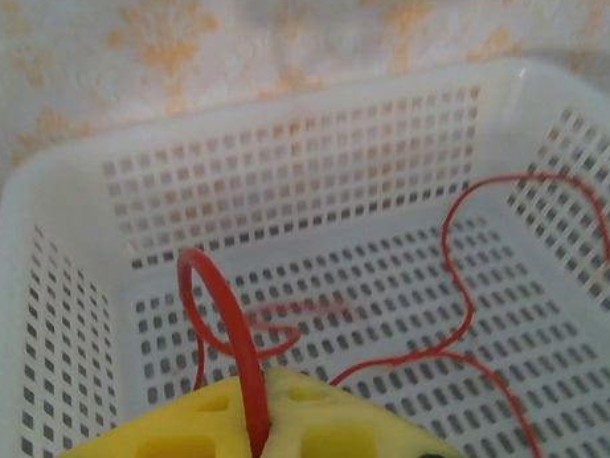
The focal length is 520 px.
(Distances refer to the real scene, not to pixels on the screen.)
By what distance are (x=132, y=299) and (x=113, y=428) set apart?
0.308ft

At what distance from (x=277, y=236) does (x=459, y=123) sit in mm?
147

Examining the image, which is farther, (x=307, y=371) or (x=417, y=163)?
(x=417, y=163)

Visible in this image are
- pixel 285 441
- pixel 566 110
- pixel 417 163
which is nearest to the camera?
pixel 285 441

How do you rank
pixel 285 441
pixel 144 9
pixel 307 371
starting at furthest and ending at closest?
1. pixel 307 371
2. pixel 144 9
3. pixel 285 441

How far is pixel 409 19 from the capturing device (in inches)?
12.41

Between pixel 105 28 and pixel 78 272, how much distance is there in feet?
0.434

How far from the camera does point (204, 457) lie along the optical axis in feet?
0.235

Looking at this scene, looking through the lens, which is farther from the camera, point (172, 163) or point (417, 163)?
point (417, 163)

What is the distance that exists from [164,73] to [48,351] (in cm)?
16.0

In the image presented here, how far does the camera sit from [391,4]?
0.304 m

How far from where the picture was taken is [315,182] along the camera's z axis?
1.151 ft

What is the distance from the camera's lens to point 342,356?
308mm

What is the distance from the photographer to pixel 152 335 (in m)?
0.316

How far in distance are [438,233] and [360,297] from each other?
0.081 meters

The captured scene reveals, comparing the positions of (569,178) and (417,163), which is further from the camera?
(417,163)

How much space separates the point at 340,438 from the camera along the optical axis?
0.240 feet

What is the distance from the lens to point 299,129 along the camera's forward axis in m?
0.326

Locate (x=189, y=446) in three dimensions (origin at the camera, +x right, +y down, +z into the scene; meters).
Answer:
(-0.016, 0.030, 0.072)

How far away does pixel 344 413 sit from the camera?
75 millimetres

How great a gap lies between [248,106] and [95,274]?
136 mm

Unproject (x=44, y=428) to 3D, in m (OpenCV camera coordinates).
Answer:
(-0.104, 0.080, 0.203)

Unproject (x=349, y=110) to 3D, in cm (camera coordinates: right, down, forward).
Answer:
(2.8, -7.5, 33.0)
